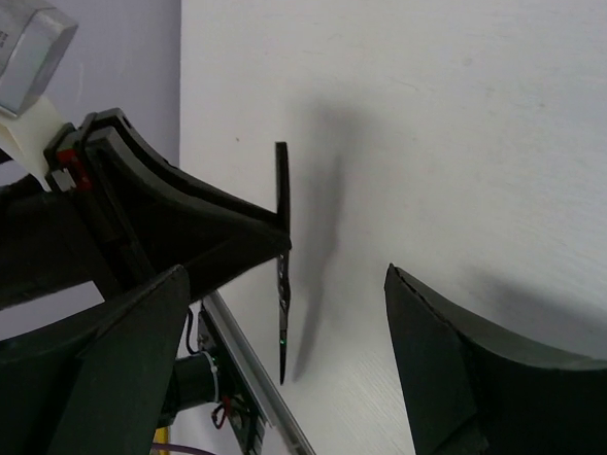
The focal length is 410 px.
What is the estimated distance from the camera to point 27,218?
18.8 cm

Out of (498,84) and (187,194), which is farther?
(187,194)

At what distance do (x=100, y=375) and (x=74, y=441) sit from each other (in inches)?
0.51

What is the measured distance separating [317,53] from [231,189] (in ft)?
0.700

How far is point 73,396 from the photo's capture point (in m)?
0.074

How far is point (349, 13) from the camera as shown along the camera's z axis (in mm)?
244

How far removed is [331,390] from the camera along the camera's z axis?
0.977 ft

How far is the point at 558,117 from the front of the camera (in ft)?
0.473

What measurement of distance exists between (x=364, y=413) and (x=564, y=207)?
0.184m

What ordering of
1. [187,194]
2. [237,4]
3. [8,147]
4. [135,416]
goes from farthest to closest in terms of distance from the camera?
1. [237,4]
2. [187,194]
3. [8,147]
4. [135,416]

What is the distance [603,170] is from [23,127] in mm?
215

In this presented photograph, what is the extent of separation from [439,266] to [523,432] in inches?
5.63

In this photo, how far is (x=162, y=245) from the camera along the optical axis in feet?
0.681

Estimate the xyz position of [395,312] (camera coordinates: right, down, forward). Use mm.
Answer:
(31, 28, 135)

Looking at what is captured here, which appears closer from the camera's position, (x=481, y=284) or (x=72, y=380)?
(x=72, y=380)

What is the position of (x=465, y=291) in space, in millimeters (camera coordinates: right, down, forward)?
(75, 30, 186)

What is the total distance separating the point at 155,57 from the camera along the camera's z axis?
0.615 metres

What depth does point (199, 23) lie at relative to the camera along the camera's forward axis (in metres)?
0.511

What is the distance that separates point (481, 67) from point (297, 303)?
0.224 metres

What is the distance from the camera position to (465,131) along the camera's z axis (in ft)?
0.588

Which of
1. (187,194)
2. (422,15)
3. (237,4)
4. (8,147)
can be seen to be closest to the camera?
(8,147)

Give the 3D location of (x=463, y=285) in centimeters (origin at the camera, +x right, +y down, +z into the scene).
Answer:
(7.4, 2.7, 18.7)
